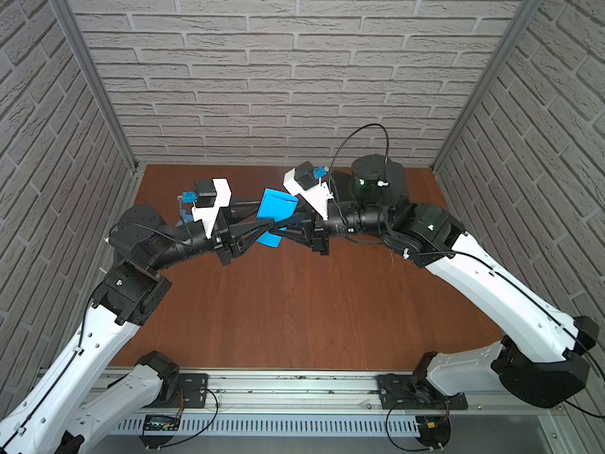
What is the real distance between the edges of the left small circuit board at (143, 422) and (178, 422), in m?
0.09
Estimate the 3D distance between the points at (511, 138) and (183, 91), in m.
0.98
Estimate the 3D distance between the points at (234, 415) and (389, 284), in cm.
53.8
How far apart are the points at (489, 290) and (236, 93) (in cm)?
86.1
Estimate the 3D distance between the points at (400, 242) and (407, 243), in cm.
0.9
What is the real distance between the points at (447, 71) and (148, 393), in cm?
114.1
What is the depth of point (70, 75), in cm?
89.1
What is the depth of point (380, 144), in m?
1.19
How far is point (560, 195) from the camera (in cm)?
73.1
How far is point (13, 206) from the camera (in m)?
0.68
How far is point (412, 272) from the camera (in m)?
0.95
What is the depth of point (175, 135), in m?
1.16
